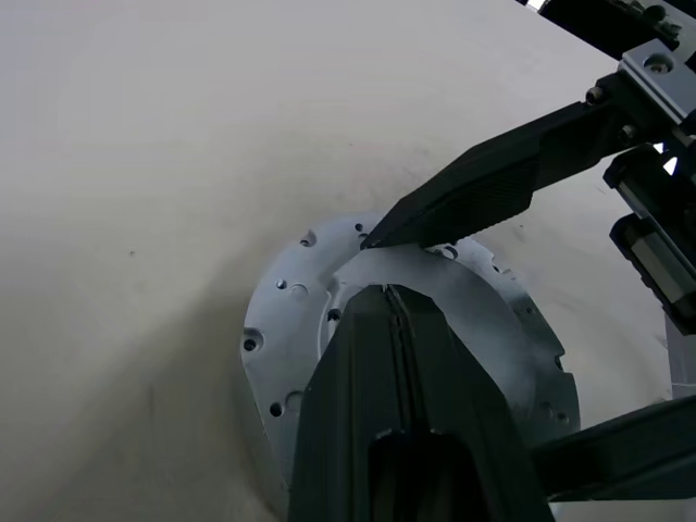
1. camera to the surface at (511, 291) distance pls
about 13.0 cm
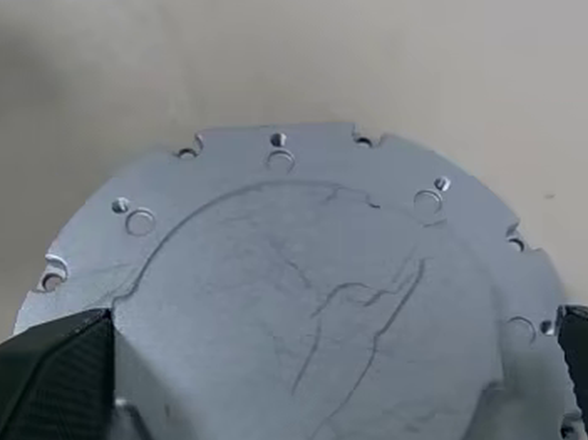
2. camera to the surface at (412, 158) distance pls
about 11.6 cm
